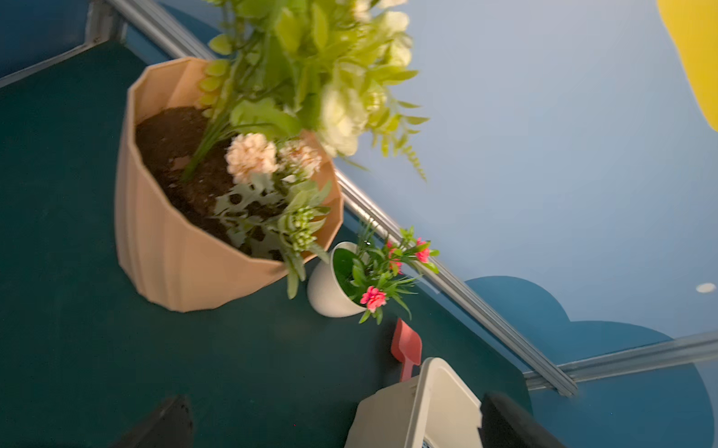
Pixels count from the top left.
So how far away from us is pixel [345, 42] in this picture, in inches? 6.7 inches.
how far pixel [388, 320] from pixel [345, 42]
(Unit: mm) 456 millimeters.
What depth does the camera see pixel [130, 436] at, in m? 0.064 meters.
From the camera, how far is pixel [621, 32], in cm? 37.2 centimeters.
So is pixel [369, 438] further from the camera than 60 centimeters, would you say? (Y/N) N.
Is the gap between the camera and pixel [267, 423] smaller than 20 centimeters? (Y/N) N.
